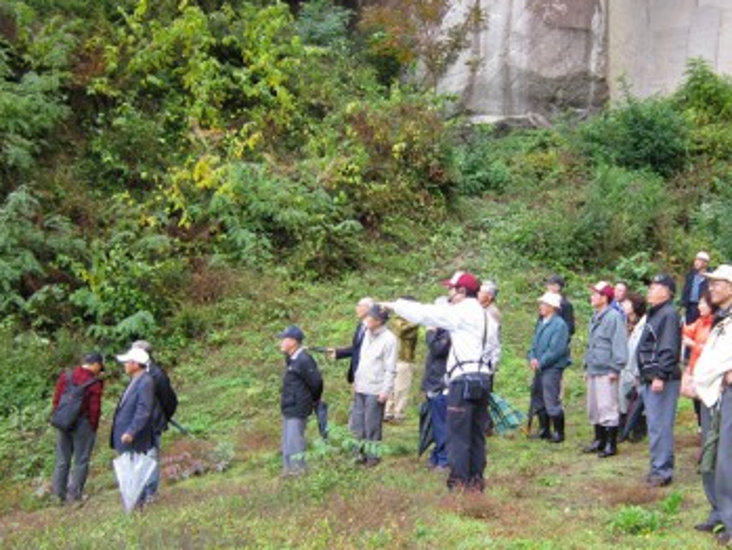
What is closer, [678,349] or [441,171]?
[678,349]

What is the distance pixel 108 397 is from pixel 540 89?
51.3 feet

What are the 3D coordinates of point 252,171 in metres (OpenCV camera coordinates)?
(-2.17, -2.00, 18.97)

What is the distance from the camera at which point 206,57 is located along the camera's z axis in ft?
67.1

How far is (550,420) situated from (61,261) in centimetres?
936

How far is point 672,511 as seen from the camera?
7.78 meters

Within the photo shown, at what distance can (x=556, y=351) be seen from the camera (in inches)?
437

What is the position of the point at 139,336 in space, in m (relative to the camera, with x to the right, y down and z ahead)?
(-3.70, 1.03, 16.05)

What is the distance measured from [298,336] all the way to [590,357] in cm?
332

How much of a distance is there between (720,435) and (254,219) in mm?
12938

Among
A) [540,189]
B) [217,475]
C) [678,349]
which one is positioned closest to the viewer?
[678,349]

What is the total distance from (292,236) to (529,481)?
1010cm

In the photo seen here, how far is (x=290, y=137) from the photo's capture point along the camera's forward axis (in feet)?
67.6

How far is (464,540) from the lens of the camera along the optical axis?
714 centimetres

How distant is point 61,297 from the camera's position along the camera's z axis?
16548 mm

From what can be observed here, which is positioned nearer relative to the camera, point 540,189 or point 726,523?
point 726,523

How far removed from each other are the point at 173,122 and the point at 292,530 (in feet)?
45.1

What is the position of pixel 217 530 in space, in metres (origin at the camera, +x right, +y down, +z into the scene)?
(-1.22, 2.09, 7.86)

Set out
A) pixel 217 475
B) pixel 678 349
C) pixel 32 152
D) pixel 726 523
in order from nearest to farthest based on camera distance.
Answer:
pixel 726 523
pixel 678 349
pixel 217 475
pixel 32 152

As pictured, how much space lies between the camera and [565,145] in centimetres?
2367

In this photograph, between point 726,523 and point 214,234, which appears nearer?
point 726,523

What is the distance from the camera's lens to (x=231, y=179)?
1856 cm

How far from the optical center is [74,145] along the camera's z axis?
1929 centimetres
